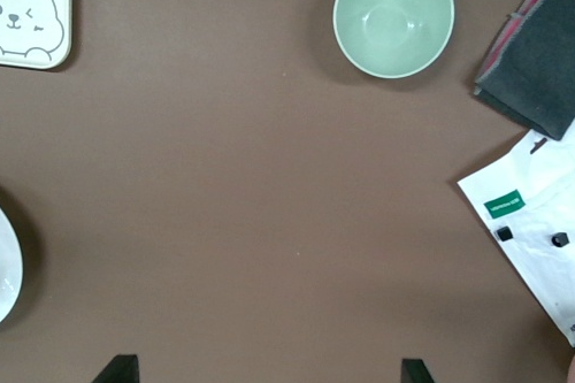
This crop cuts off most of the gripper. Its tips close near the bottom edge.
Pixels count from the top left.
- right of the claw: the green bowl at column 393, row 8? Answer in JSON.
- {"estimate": true}
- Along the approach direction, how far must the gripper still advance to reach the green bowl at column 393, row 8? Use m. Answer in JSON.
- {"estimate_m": 0.348}
